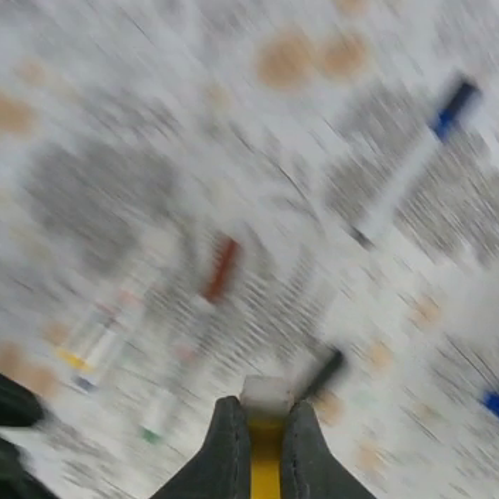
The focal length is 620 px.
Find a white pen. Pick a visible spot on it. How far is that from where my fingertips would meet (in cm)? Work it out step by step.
Where the fingertips would meet: at (270, 413), depth: about 14.9 cm
White pen: at (375, 222), depth: about 35.0 cm
Forward = object depth - fingertip depth = 35.0 - 14.9 = 20.1 cm
Right of the fingertips: about 5.9 cm
Down from the fingertips: about -8.6 cm
Straight-line distance = sqrt(forward^2 + right^2 + down^2) = sqrt(20.1^2 + 5.9^2 + (-8.6)^2) = 22.6 cm
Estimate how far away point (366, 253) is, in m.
0.352
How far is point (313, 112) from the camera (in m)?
0.377
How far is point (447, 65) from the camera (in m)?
0.342
